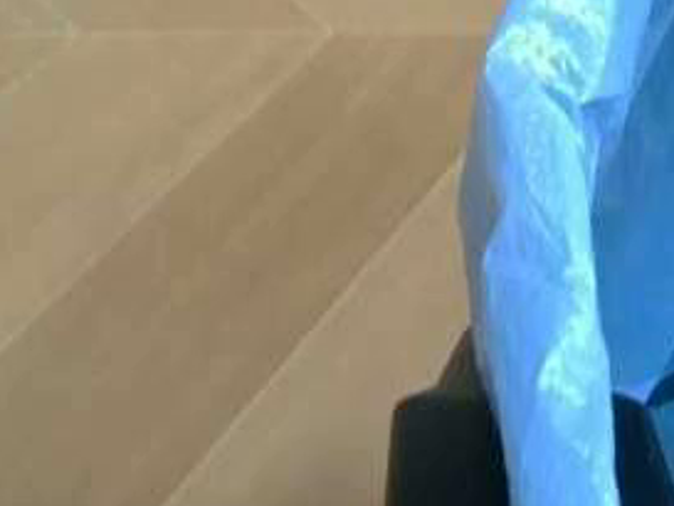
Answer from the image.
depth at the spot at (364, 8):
69 cm.
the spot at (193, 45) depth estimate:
66 cm.
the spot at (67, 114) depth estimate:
63 cm.
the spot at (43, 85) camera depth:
64 cm.
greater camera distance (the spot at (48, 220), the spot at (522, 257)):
The spot at (48, 220).
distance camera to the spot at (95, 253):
57 cm.
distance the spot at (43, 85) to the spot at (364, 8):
25 cm.
